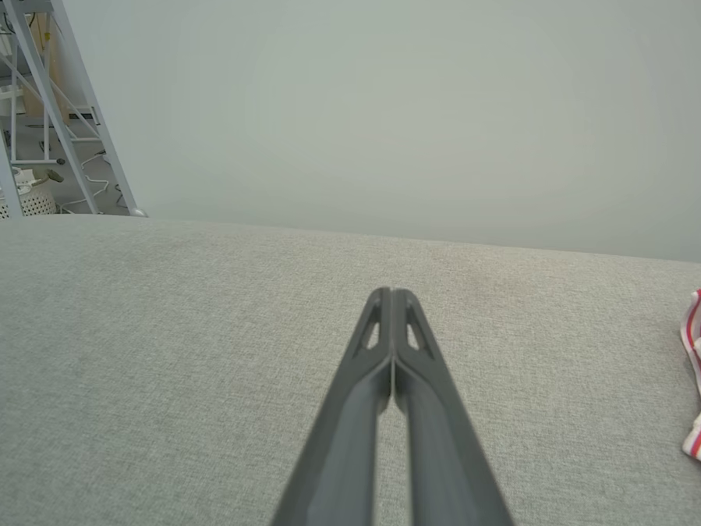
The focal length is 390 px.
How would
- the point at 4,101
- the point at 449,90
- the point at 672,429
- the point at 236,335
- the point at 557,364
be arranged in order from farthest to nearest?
1. the point at 4,101
2. the point at 449,90
3. the point at 236,335
4. the point at 557,364
5. the point at 672,429

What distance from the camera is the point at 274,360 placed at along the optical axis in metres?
0.282

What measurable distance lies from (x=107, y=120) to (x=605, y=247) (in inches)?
36.89

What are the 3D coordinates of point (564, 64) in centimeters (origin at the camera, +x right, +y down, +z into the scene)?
(28.1, -26.2, 47.8)

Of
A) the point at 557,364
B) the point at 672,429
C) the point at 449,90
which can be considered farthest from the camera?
the point at 449,90

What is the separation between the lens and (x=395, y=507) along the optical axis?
19.2cm

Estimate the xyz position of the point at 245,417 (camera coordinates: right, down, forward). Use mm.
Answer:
(-66, 97, 243)

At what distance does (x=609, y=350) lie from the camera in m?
0.270

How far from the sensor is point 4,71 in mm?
2148

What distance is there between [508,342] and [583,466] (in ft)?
0.324

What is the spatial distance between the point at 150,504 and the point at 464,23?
58.6 centimetres

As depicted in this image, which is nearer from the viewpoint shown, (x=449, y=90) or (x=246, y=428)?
(x=246, y=428)

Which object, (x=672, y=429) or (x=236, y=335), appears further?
(x=236, y=335)

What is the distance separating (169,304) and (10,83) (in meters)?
2.711

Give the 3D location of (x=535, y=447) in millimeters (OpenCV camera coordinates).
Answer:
(106, 107, 211)

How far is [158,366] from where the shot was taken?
28.5 centimetres

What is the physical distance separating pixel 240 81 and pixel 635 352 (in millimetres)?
646

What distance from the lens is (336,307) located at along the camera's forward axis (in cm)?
32.9

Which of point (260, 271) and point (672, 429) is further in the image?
point (260, 271)

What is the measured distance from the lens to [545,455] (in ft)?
0.678

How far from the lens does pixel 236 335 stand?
30.6cm

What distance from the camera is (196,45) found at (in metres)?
0.623
